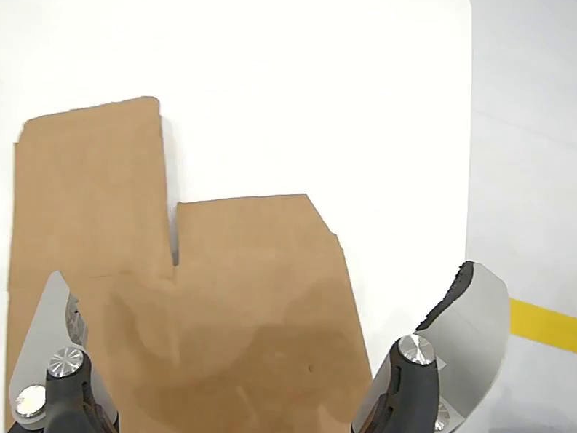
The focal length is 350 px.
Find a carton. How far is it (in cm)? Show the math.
Pixel: (187, 282)
Opposite edges: (8, 277), (353, 295)
Size in pixels = sqrt((353 - 8)**2 + (295 - 277)**2) = 345 px
True size ~ 16.9 cm
Distance = focal length * true size / size in pixels = 350 * 16.9 / 345 = 17.1 cm
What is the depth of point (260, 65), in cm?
22.3
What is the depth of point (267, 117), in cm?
21.0
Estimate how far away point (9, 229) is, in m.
0.179
